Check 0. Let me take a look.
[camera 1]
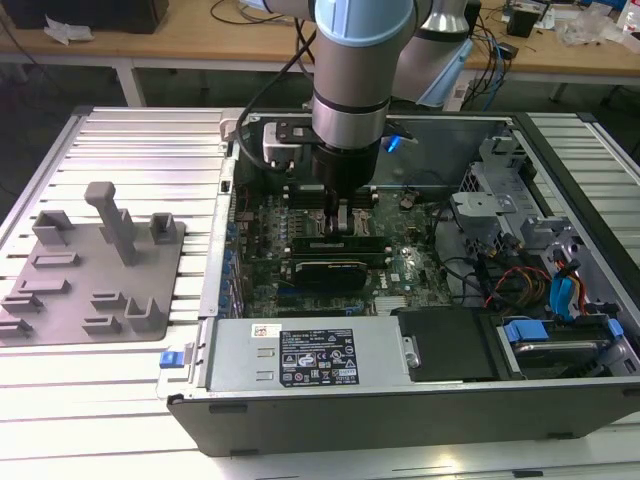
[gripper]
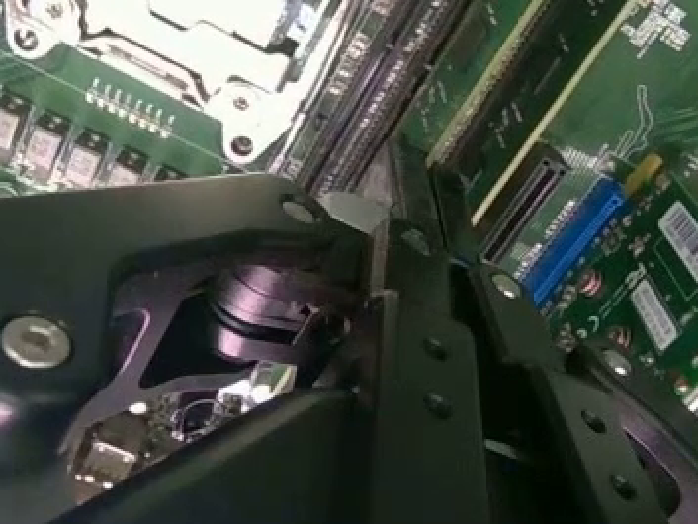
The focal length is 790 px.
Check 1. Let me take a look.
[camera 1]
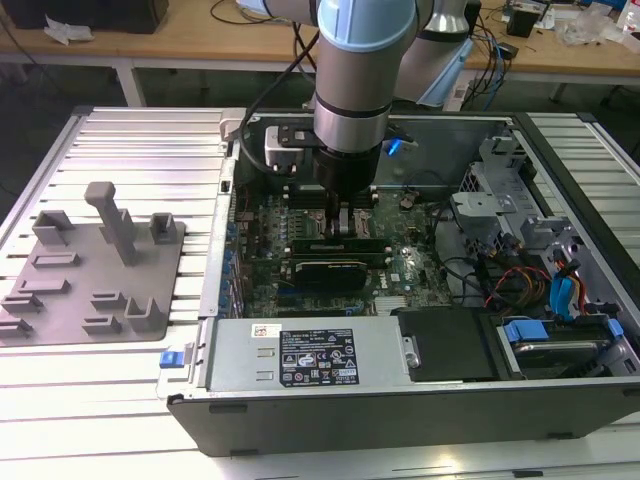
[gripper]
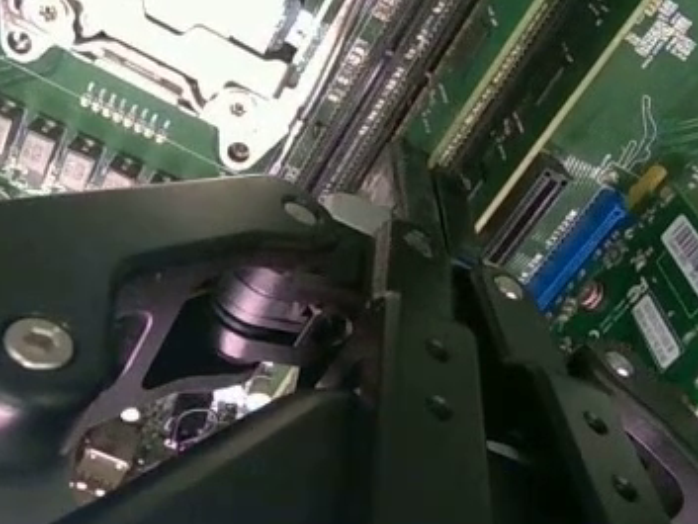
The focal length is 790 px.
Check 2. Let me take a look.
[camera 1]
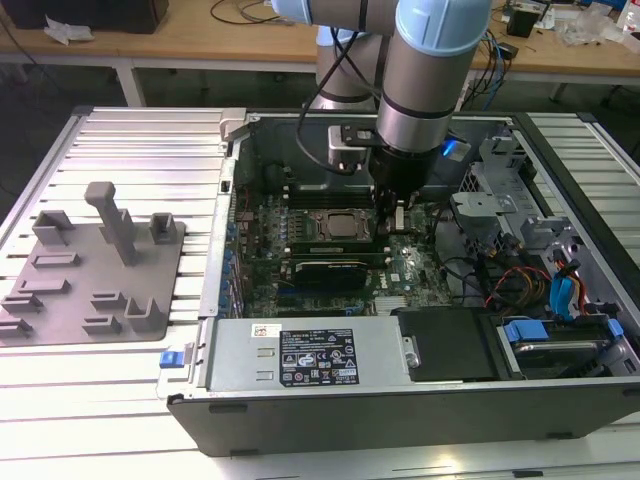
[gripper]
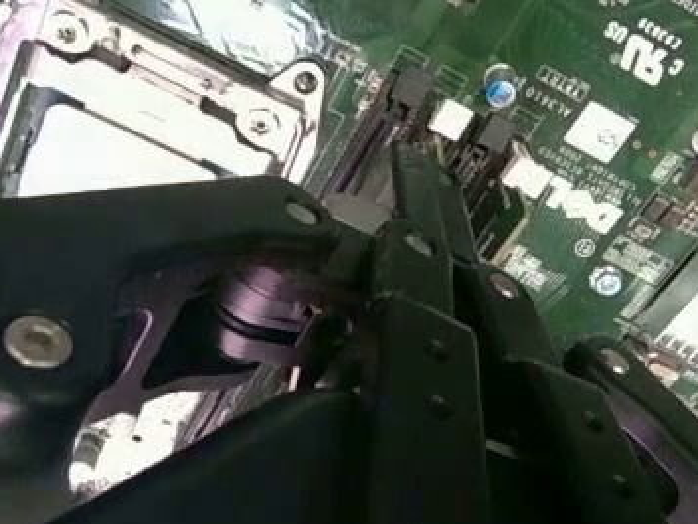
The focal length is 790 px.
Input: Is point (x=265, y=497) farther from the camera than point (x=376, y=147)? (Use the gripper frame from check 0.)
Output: No
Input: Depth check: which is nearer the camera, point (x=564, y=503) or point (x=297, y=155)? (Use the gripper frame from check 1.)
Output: Point (x=564, y=503)
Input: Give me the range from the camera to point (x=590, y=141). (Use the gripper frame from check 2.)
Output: 18.3 centimeters
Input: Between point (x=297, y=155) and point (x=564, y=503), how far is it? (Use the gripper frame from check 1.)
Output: 12.2 centimeters
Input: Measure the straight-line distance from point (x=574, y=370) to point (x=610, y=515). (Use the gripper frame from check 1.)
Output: 4.3 centimeters
